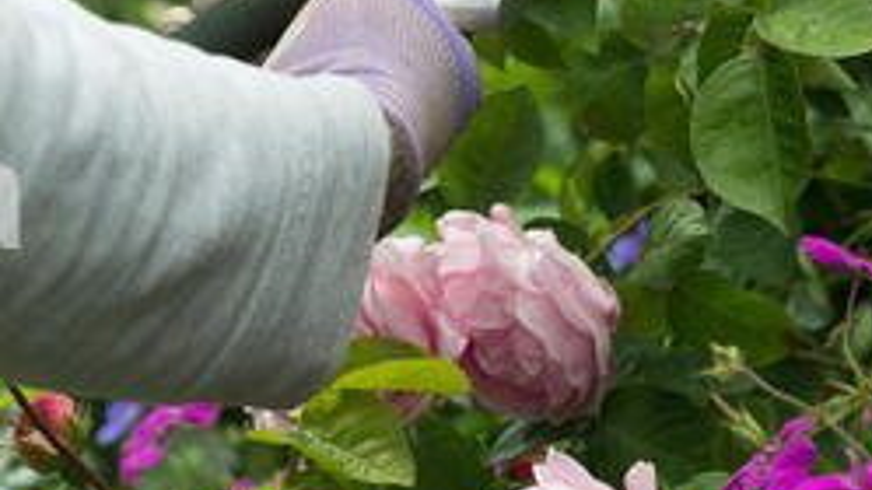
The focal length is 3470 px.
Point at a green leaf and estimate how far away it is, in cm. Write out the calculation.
Position in the image: (754, 138)
Edge pixels: (740, 57), (779, 229)
Size in the image = sqrt((779 - 740)**2 + (229 - 57)**2) = 176 px
Real size ~ 7.3 cm
Depth = focal length * real size / size in the image = 3470 * 7.3 / 176 = 143.9 cm
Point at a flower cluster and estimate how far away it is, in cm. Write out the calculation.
Position in the image: (499, 313)
Edge pixels: (376, 253), (611, 369)
Size in the image = sqrt((611 - 376)**2 + (369 - 253)**2) = 262 px
Real size ~ 11.2 cm
Depth = focal length * real size / size in the image = 3470 * 11.2 / 262 = 148.3 cm
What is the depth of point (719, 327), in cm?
151.5
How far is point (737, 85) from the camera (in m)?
1.441
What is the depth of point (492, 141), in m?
1.589
